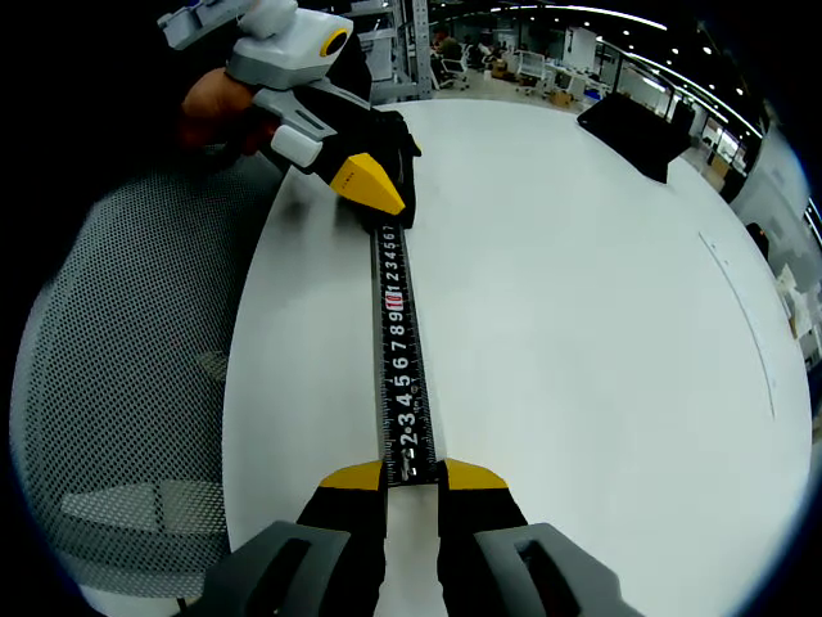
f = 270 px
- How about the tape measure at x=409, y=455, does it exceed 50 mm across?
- no
